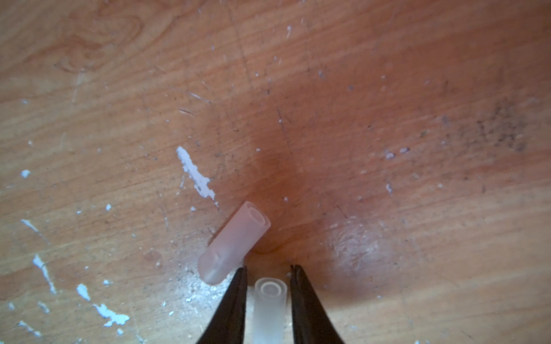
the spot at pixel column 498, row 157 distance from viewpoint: 8 centimetres.
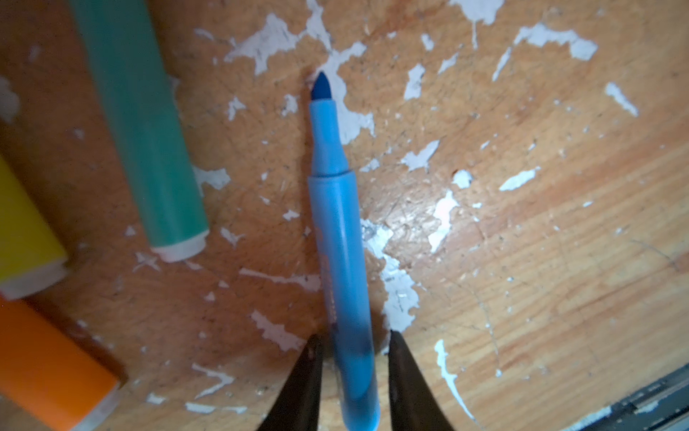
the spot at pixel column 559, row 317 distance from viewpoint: 11 centimetres.
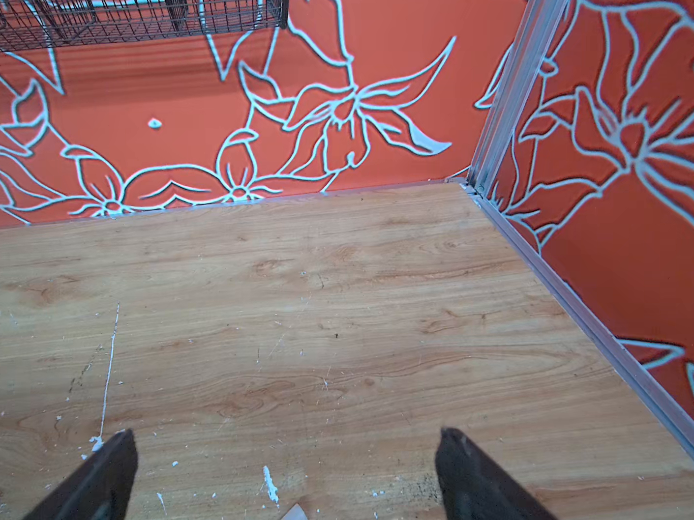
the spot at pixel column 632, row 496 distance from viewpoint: 33 centimetres.
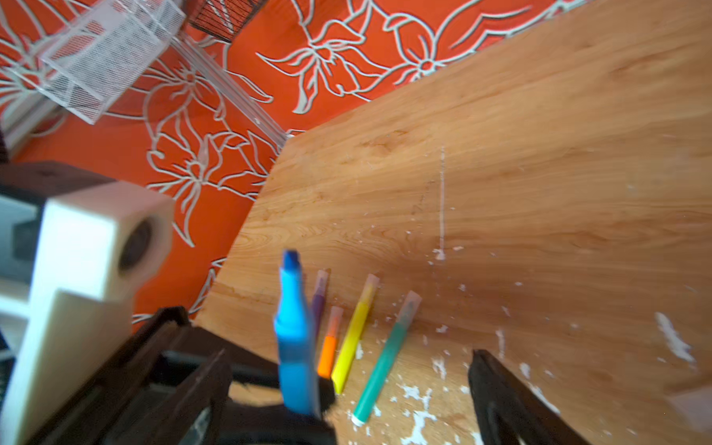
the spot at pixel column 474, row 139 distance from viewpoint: 37 centimetres.
